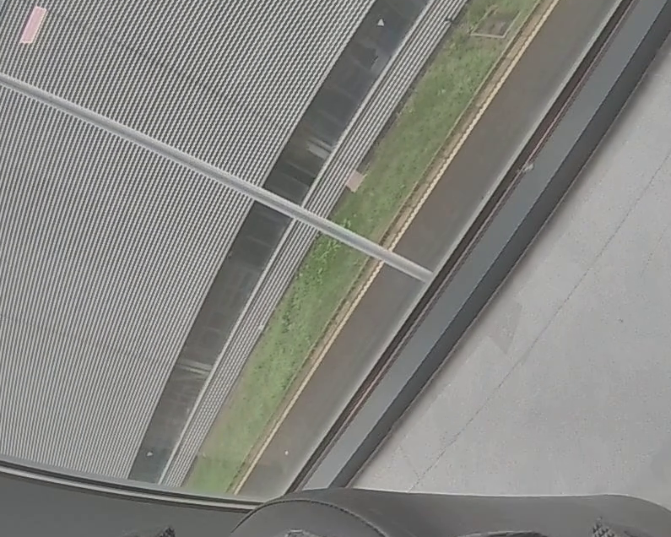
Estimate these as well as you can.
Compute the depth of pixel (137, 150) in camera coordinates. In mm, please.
529 mm.
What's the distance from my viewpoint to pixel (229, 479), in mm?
832 mm.
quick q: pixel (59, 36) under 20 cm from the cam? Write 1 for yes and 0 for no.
0
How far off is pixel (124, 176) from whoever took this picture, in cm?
53.7 cm.
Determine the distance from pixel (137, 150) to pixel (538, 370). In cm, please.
62.6 cm.
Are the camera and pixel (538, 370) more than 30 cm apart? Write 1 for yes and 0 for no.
1
